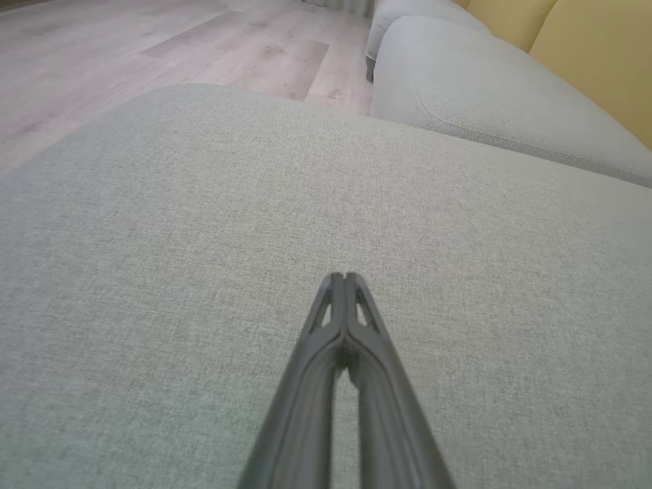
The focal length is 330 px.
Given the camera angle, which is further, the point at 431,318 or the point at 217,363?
the point at 431,318

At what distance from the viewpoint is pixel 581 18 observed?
1.06 m

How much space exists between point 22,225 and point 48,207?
19 millimetres

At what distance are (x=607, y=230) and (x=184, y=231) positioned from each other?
0.35 m

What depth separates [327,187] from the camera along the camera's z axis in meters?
0.26

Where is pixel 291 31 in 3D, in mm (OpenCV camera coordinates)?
(-218, -1364, 2169)

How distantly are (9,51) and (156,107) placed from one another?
58.20 inches

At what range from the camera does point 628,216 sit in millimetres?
313

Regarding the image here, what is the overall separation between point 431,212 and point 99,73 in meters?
1.45

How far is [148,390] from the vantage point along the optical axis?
0.14m

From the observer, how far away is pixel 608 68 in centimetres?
89.2

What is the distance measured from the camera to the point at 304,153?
30.2 cm

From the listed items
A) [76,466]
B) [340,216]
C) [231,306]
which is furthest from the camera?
[340,216]

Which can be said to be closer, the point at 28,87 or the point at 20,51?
the point at 28,87

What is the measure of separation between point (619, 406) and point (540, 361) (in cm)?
4.8

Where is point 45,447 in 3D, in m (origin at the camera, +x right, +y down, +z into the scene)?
(-0.110, 0.079, 0.126)

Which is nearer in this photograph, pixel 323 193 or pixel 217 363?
pixel 217 363

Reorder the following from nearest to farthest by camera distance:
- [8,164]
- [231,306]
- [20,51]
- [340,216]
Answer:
[231,306] < [340,216] < [8,164] < [20,51]

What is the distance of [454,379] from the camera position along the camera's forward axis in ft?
0.54

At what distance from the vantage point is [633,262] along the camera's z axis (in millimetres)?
252

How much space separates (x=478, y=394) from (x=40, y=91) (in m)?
1.45

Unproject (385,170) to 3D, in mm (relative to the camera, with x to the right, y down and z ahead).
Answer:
(53, -66, 297)

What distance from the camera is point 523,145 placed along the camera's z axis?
561 millimetres
